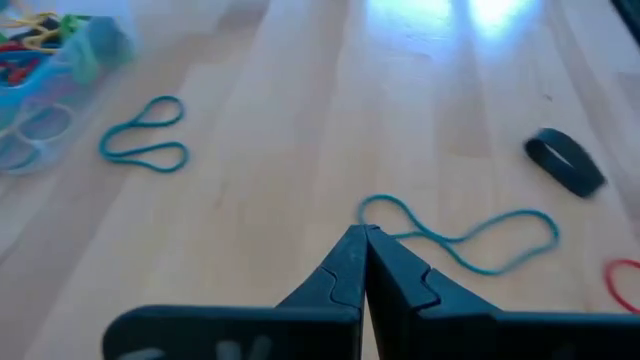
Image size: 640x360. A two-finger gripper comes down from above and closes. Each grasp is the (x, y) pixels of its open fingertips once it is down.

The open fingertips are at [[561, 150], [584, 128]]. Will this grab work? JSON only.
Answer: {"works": false, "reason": "finger_hits_object"}

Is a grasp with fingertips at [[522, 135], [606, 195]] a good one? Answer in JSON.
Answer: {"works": true}

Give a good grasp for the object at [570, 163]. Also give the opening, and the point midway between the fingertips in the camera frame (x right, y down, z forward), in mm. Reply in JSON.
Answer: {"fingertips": [[514, 135], [613, 194]], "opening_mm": 82, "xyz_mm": [192, -17, 258]}

